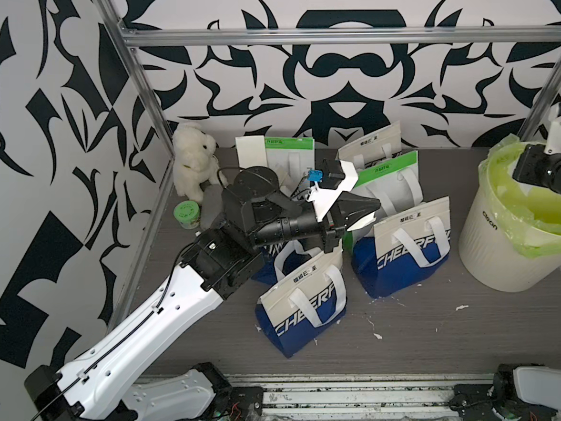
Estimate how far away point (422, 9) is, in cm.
92.9
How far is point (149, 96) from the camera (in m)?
1.09
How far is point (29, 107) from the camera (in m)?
0.68
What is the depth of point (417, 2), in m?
0.92
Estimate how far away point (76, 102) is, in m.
0.81
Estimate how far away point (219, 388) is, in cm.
64.4
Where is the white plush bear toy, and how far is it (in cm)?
(196, 161), 97.5 cm
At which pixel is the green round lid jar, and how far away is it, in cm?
(187, 215), 100.8 cm
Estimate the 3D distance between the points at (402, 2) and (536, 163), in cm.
55.5
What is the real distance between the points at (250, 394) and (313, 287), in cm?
28.4
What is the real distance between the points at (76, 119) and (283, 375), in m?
0.73
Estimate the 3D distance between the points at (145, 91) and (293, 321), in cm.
82.0
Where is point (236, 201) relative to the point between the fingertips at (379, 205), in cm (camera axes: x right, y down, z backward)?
-19.1, -1.1, 12.9
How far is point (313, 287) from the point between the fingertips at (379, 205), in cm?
23.9
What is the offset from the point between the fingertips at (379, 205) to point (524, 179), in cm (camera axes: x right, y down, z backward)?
24.8, -4.1, -3.8
